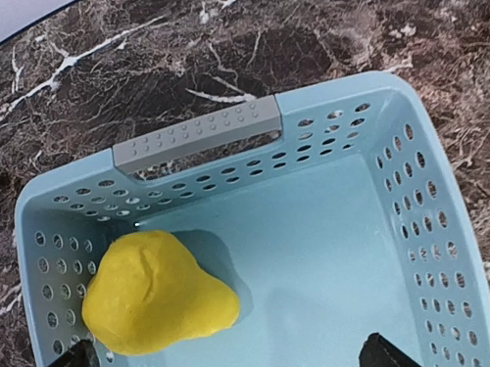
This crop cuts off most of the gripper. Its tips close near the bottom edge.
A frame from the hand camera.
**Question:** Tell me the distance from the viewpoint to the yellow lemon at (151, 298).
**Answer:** 6.0 inches from the camera.

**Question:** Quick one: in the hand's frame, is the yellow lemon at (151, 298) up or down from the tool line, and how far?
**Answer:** It's 1.0 inches down in the gripper's frame.

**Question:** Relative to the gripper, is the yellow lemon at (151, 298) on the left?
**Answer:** Yes.

